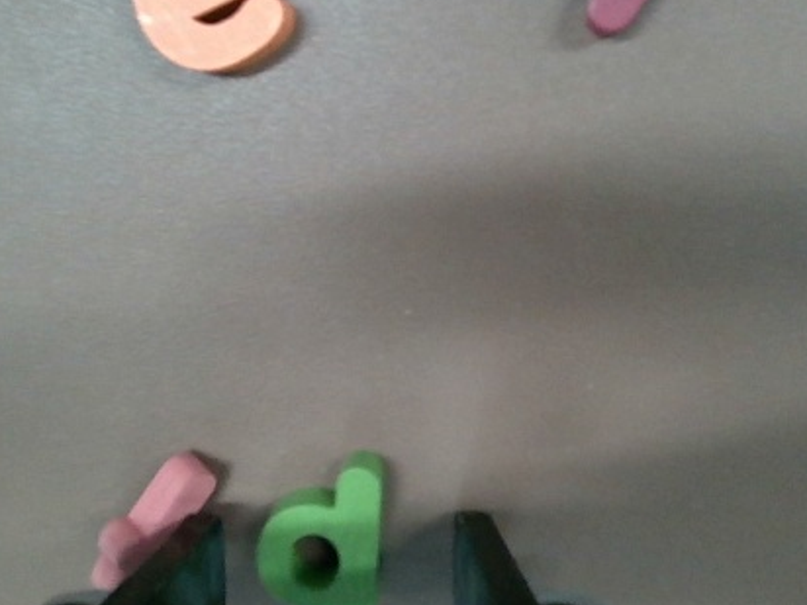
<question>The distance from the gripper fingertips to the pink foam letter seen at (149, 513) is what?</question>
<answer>Close to 4.2 cm.</answer>
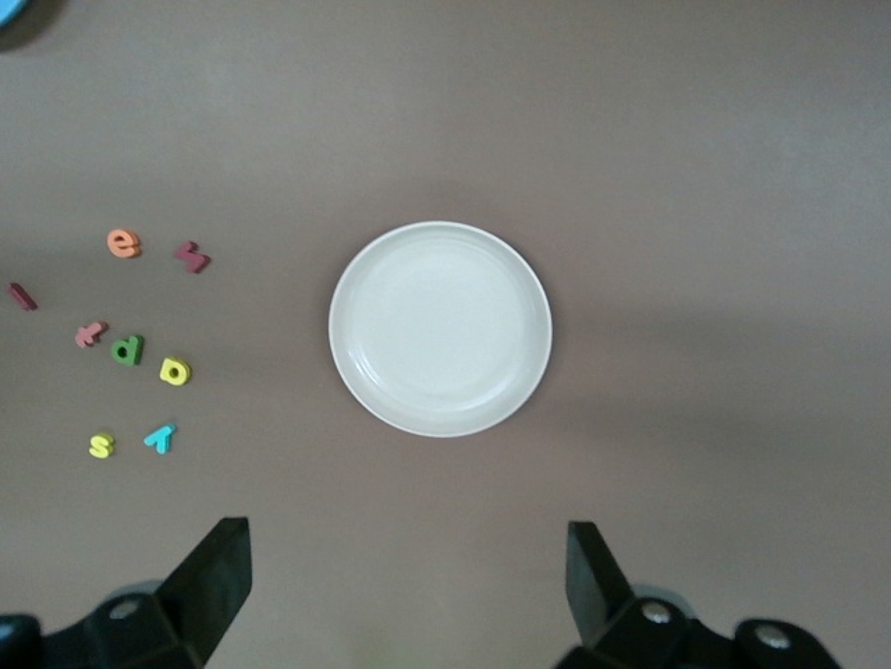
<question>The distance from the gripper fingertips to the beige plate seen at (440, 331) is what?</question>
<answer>Close to 34.5 cm.</answer>
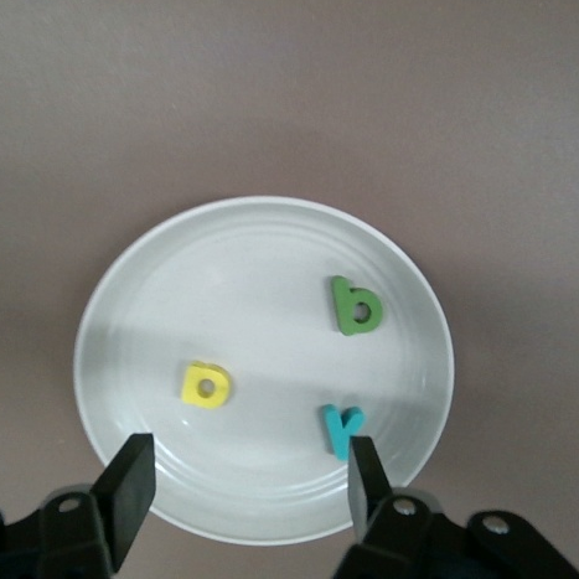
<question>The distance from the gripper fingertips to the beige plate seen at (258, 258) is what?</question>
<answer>Close to 11.9 cm.</answer>
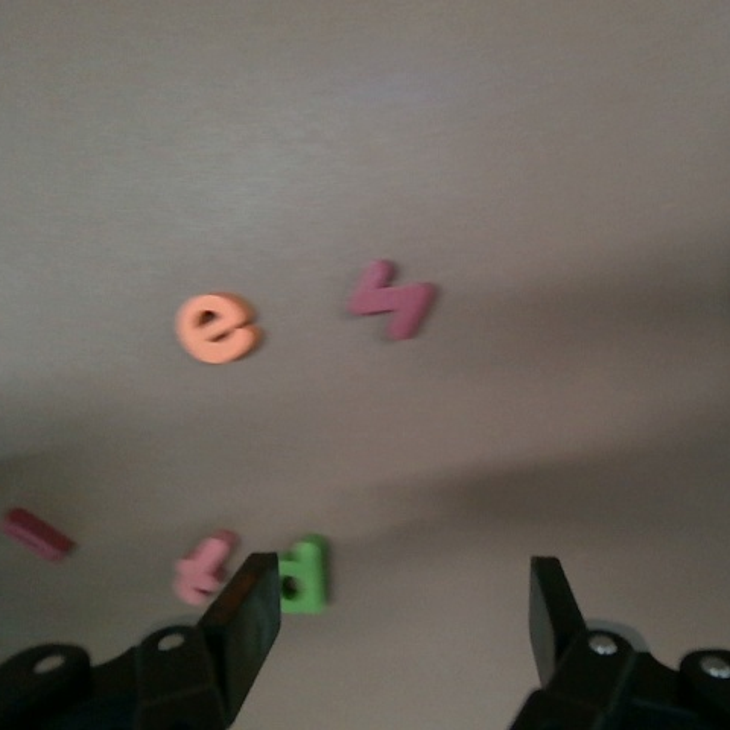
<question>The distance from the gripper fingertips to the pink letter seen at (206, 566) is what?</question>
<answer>Close to 11.4 cm.</answer>
